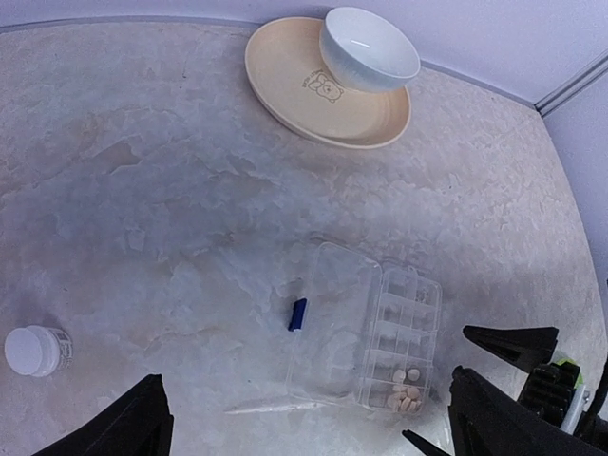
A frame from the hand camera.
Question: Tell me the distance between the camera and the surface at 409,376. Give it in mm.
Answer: around 283 millimetres

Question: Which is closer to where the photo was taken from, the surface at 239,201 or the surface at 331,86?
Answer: the surface at 239,201

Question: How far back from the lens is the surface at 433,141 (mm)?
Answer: around 403 millimetres

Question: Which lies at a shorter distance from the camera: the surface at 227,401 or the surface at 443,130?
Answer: the surface at 227,401

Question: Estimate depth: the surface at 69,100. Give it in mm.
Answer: around 254 millimetres

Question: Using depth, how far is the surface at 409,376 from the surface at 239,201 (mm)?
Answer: around 223 millimetres

